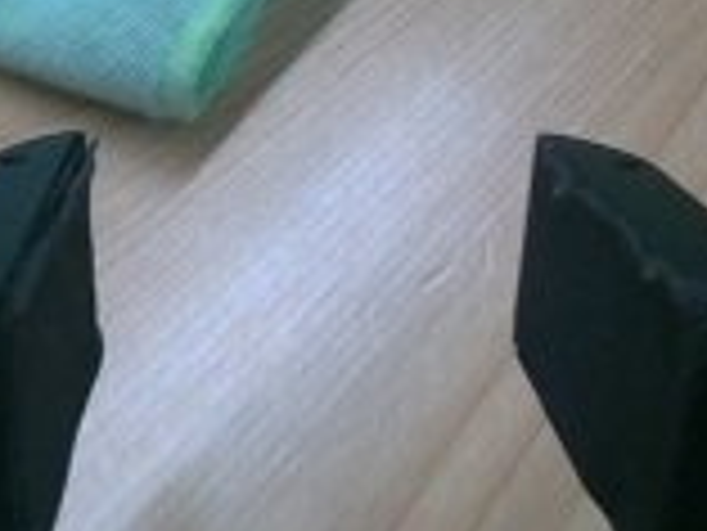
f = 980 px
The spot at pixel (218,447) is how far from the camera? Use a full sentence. The spot at pixel (218,447) appears at a camera distance of 6.2 inches.
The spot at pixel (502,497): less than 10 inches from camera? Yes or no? Yes.
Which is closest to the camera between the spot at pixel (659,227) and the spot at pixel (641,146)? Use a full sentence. Between the spot at pixel (659,227) and the spot at pixel (641,146), the one closer to the camera is the spot at pixel (659,227).
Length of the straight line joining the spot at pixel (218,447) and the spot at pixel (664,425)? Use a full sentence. The direct distance between the spot at pixel (218,447) and the spot at pixel (664,425) works out to 3.5 inches.
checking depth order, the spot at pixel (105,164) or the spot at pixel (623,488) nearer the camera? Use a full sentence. The nearer to the camera, of the spot at pixel (105,164) and the spot at pixel (623,488), is the spot at pixel (623,488).
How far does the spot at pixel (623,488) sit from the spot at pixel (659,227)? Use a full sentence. The distance from the spot at pixel (659,227) to the spot at pixel (623,488) is 0.9 inches.
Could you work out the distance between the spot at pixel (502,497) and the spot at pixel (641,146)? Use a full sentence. The actual distance between the spot at pixel (502,497) and the spot at pixel (641,146) is close to 2.9 inches.
